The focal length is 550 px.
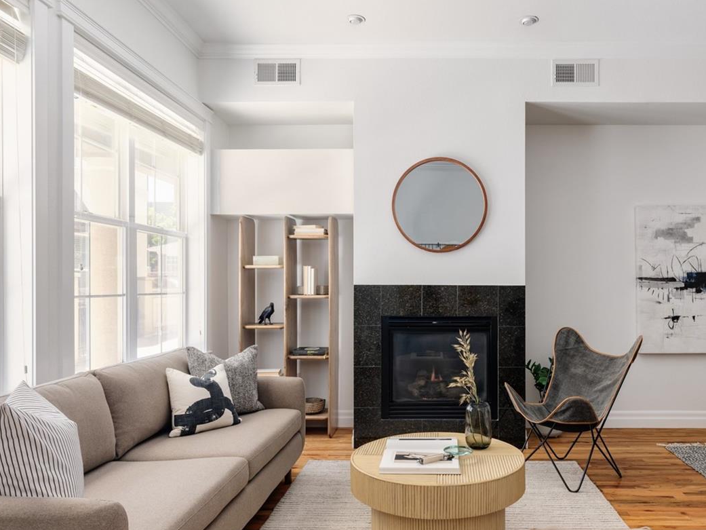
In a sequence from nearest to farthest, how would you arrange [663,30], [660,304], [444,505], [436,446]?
1. [444,505]
2. [436,446]
3. [663,30]
4. [660,304]

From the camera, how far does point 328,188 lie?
14.1 ft

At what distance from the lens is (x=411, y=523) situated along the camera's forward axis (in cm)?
204

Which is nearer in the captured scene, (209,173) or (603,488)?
(603,488)

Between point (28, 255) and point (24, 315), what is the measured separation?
26cm

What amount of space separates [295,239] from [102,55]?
1.84 m

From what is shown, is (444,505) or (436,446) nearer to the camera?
(444,505)

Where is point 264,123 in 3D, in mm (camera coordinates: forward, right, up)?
(4747, -714, 1175)

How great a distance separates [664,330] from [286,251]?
3.12m

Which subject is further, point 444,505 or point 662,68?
point 662,68

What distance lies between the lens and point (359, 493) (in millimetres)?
2147

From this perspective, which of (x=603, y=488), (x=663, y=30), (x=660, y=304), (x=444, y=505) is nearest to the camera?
(x=444, y=505)

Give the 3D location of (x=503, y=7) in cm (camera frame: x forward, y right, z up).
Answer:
(337, 95, 161)

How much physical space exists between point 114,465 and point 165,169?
2175 mm

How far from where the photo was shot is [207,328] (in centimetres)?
432

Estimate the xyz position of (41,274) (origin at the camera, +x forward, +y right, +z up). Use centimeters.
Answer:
(257, -132, -4)

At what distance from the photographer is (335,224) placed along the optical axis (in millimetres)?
4301

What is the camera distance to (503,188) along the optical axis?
3.86m

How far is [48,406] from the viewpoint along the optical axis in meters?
2.06

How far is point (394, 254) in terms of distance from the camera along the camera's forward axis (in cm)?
399

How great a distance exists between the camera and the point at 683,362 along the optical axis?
4.20 m

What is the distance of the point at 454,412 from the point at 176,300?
2.14 meters

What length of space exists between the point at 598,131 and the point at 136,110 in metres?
3.44
